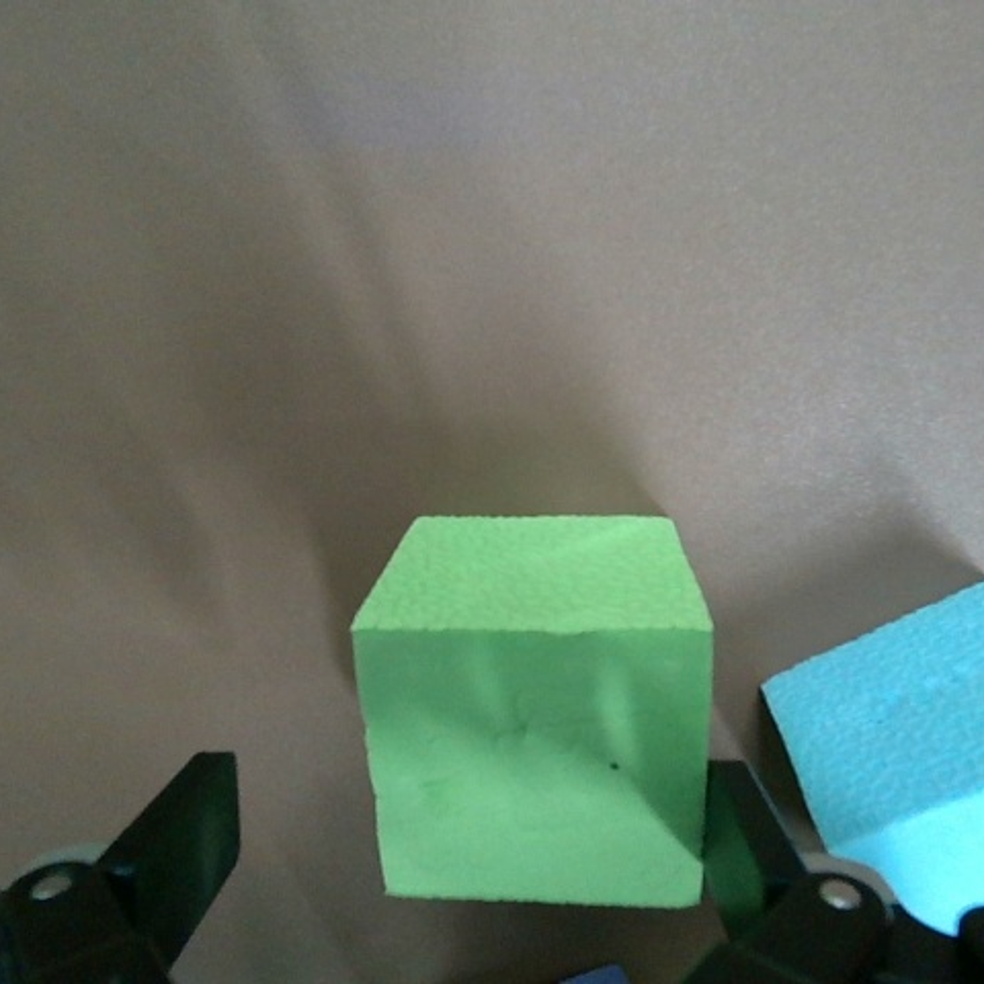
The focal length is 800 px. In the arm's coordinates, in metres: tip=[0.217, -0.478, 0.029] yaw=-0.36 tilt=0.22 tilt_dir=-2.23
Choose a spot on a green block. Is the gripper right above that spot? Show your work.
Green block: at (538, 708)
Going straight down, the gripper lands at: (473, 801)
Offset right in the picture ≈ 0.014 m
Offset up in the picture ≈ 0.033 m
Picture right, in the arm's axes = (cos(yaw), sin(yaw)) = (cos(-0.36), sin(-0.36)) = (0.936, -0.352)
Picture up, in the arm's axes = (-sin(yaw), cos(yaw)) = (0.352, 0.936)
Move = offset right × picture right + offset up × picture up = 0.014 × (0.936, -0.352) + 0.033 × (0.352, 0.936) = (0.025, 0.026) m
Goal = tip + move = (0.217, -0.478) + (0.025, 0.026) = (0.242, -0.452) m
Distance to move = √(0.025² + 0.026²) = 0.036 m
Lined up (within 0.02 m)? 0.036 ≥ 0.02, so no
